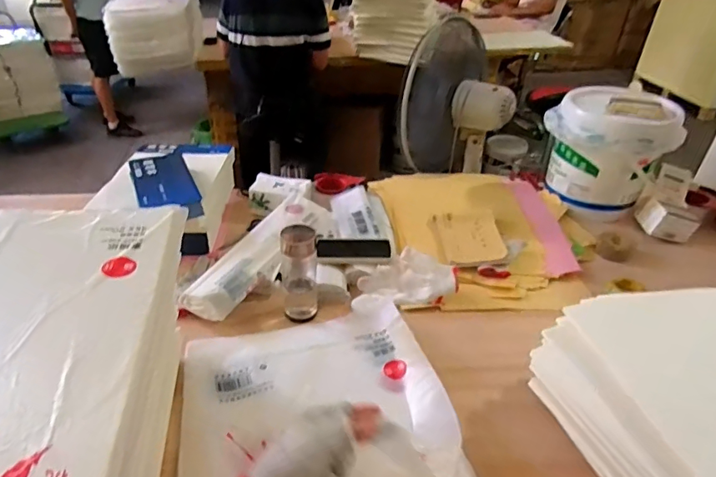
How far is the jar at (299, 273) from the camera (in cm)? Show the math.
Edges: (297, 224), (300, 323)
Actual size ≈ 18.7 cm
Size in pixels = √((300 − 297)² + (323 − 224)²) = 99 px
Focal length ≈ 480 px
Depth = focal length × actual size ÷ size in pixels = 480 × 18.7 ÷ 99 = 90.7 cm
